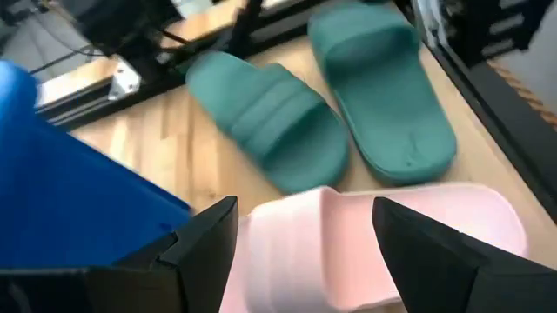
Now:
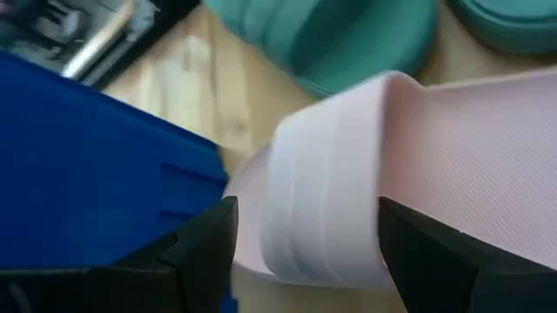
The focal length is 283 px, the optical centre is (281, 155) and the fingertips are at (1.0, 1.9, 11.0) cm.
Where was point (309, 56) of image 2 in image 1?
[272, 158]
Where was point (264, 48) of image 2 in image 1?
[242, 145]
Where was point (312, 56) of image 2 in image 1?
[274, 157]
